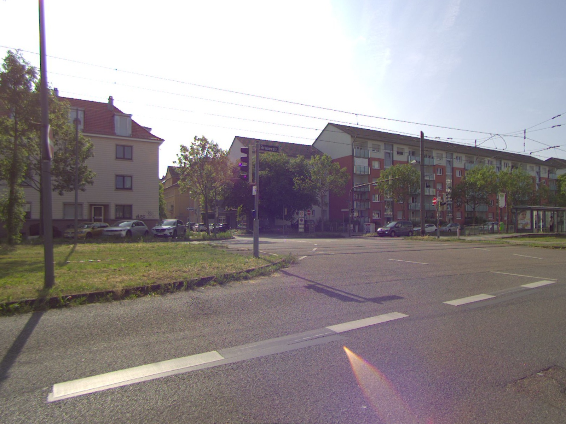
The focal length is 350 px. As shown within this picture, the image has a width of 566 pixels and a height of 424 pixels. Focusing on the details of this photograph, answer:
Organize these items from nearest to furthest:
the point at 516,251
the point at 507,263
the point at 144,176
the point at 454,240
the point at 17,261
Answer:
1. the point at 17,261
2. the point at 507,263
3. the point at 516,251
4. the point at 454,240
5. the point at 144,176

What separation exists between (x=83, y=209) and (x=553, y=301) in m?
37.1

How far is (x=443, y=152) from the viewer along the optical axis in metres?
66.9

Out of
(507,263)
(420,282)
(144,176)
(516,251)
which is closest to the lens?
(420,282)

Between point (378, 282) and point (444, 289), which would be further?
point (378, 282)

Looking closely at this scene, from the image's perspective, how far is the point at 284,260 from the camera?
33.8 feet

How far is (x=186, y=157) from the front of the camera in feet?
93.3

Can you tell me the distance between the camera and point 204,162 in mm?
34594

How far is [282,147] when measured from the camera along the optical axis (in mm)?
57176

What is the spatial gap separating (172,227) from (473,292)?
24225mm

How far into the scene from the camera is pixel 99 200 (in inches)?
1366

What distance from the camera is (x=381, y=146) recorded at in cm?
5872

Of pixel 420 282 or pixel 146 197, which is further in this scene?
pixel 146 197

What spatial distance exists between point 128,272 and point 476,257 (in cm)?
1164

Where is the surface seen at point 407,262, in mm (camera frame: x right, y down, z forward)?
(3838, 1504, 10892)

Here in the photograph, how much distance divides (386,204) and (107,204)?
145 ft

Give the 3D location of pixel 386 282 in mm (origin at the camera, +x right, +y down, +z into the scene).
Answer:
(2278, 1502, 7808)

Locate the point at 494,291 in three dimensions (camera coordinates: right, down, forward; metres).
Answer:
(4.23, 1.54, 7.13)

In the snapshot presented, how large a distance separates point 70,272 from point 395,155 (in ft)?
194

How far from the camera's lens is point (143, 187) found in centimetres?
3686

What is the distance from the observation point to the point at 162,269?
768 cm

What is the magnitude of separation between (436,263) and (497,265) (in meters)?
1.81
